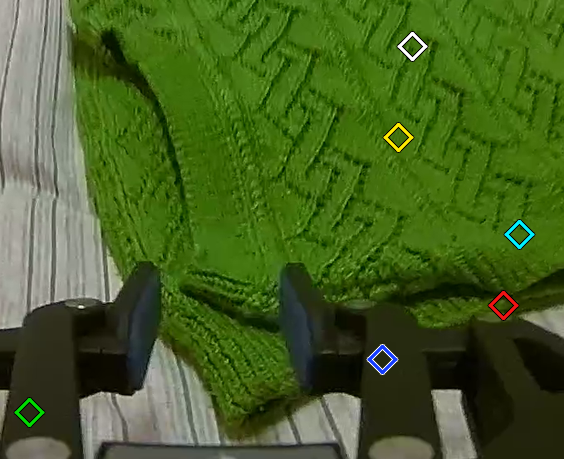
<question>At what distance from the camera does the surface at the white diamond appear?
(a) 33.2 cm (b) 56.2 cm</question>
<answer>(a)</answer>
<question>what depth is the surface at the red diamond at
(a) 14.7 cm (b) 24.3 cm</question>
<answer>(b)</answer>
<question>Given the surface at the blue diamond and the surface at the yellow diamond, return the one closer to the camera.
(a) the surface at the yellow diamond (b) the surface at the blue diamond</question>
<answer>(b)</answer>
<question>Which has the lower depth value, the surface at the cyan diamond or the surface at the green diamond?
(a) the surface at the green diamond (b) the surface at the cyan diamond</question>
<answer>(a)</answer>
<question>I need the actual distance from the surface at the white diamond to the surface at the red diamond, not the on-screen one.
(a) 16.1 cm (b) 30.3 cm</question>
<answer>(a)</answer>
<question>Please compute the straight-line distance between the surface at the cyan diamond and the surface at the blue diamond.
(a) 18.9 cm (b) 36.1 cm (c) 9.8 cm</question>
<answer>(a)</answer>
